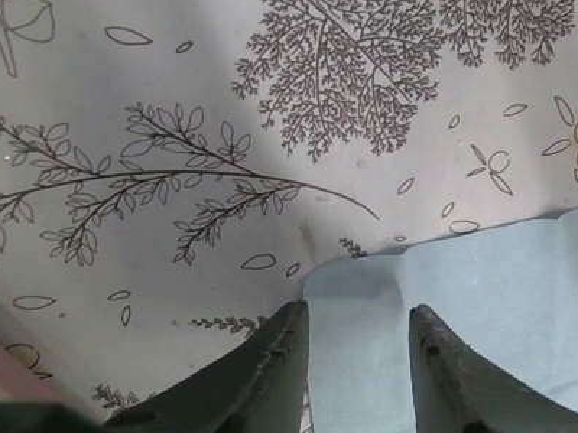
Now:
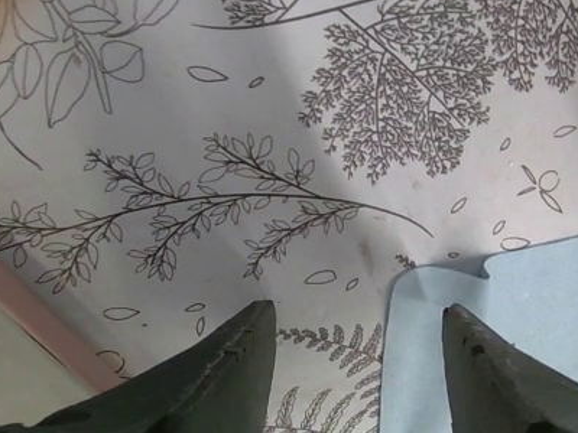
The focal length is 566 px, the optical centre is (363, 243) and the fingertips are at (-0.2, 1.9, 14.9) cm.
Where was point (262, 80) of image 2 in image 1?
[190, 45]
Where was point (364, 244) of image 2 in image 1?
[306, 227]
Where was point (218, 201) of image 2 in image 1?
[144, 178]
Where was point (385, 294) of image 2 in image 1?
[328, 280]
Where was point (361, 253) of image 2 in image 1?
[303, 236]
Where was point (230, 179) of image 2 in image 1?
[157, 154]
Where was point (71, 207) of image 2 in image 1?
out of view
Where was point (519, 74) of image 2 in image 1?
[468, 48]
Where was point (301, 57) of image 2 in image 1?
[234, 20]
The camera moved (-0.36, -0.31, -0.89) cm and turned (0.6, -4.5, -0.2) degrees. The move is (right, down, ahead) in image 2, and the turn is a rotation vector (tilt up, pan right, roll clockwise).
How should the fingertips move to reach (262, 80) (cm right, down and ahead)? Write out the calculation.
Same point in image 1: (190, 45)
Lens distortion: small
Without the rotation = (190, 45) rotated by (-0.6, 4.5, 0.2) degrees = (239, 55)
Shift in y = 55 - 80 = -25 px
Pixels from centre = 55 - 243 = -188 px
Depth = (focal length * move down - pixels from centre * move ahead) / shift = (566 * (-0.31) - (-188) * (-0.89)) / (-25) = (-175.46 - 167.32) / (-25) = -342.78 / (-25) = 13.7 cm
Right of the camera = (x - centre x) * depth / focal length = (262 - 363) * 13.7 / 566 = -2.4 cm
Down from the camera = (y - centre y) * depth / focal length = (80 - 243) * 13.7 / 566 = -3.9 cm
Offset = (right, down, depth) - fingertips = (-2.4, -3.9, 13.7) - (-0.2, 1.9, 14.9) = (-2.2, -5.8, -1.2) cm
Between the fingers? no
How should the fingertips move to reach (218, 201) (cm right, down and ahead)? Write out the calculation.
Same point in image 1: (144, 178)
Lens distortion: small
Without the rotation = (144, 178) rotated by (-0.6, 4.5, 0.2) degrees = (194, 185)
Shift in x = 194 - 218 = -24 px
Pixels from centre = 194 - 363 = -169 px
Depth = (focal length * move right - pixels from centre * move ahead) / shift = (566 * (-0.36) - (-169) * (-0.89)) / (-24) = (-203.76 - 150.41) / (-24) = -354.17 / (-24) = 14.8 cm
Right of the camera = (x - centre x) * depth / focal length = (218 - 363) * 14.8 / 566 = -3.8 cm
Down from the camera = (y - centre y) * depth / focal length = (201 - 243) * 14.8 / 566 = -1.1 cm
Offset = (right, down, depth) - fingertips = (-3.8, -1.1, 14.8) - (-0.2, 1.9, 14.9) = (-3.6, -3.0, -0.1) cm
Between the fingers? no
